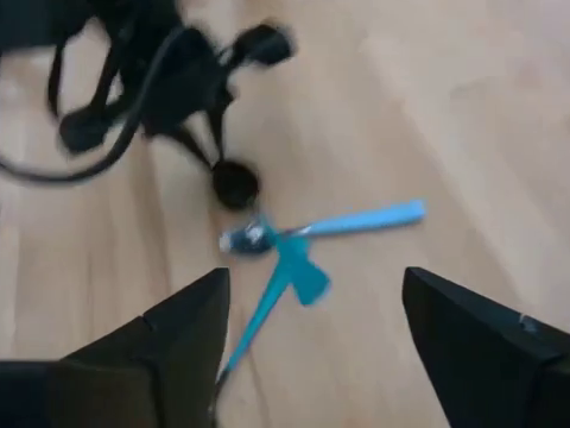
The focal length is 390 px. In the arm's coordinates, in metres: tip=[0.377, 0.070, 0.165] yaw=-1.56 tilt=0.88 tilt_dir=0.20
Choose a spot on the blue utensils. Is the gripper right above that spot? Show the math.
Blue utensils: at (336, 224)
Where the gripper would land: (350, 364)
Error right in the picture ≈ -0.001 m
Error up in the picture ≈ 0.103 m
Picture right, in the arm's axes = (cos(yaw), sin(yaw)) = (cos(-1.56), sin(-1.56)) = (0.011, -1.000)
Picture up, in the arm's axes = (-sin(yaw), cos(yaw)) = (1.000, 0.011)
Move = error right · picture right + error up · picture up = -0.001 · (0.011, -1.000) + 0.103 · (1.000, 0.011) = (0.103, 0.002) m
Target = tip + move = (0.377, 0.070) + (0.103, 0.002) = (0.480, 0.072) m
Distance to move = √(0.103² + 0.002²) = 0.103 m
Lined up (within 0.02 m)? 0.103 ≥ 0.02, so no
